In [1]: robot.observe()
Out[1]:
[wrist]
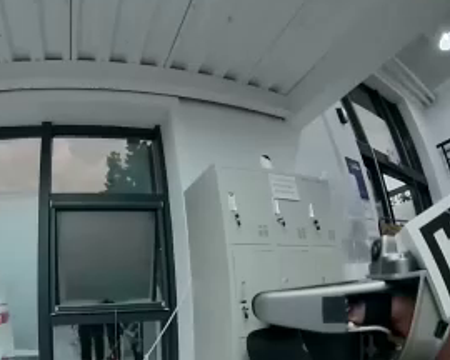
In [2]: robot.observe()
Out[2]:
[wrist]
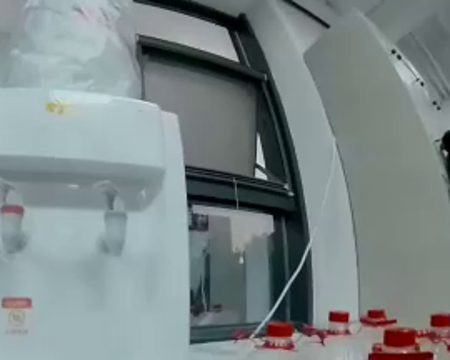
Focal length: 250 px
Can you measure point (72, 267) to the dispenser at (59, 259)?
0.02 m.
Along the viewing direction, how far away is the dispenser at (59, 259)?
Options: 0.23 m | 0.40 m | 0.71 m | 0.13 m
0.23 m
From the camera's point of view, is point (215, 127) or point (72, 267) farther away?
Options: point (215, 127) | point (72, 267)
point (215, 127)
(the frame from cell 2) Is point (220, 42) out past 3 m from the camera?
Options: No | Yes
No
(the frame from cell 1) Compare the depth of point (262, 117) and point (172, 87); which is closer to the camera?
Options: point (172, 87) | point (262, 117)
point (172, 87)
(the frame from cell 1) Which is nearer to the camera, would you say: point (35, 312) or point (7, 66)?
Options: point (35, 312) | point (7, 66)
point (35, 312)
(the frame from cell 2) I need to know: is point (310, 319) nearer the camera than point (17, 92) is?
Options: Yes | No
No
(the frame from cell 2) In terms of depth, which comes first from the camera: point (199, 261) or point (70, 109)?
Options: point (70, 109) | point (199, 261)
point (70, 109)
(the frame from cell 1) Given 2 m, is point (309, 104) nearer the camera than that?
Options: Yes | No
No
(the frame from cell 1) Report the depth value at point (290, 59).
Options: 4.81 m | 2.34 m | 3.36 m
2.34 m
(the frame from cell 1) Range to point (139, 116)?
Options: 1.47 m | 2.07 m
2.07 m
